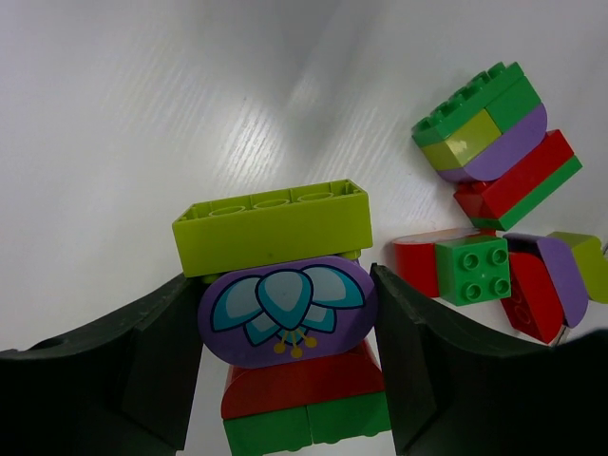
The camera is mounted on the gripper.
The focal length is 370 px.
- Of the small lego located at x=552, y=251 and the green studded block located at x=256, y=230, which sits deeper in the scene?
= small lego
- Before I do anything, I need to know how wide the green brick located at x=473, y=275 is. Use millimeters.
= 35
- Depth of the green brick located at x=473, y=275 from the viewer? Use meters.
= 0.190
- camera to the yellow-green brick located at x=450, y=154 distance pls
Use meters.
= 0.213
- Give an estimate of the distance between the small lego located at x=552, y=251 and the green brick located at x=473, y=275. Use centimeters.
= 7.3
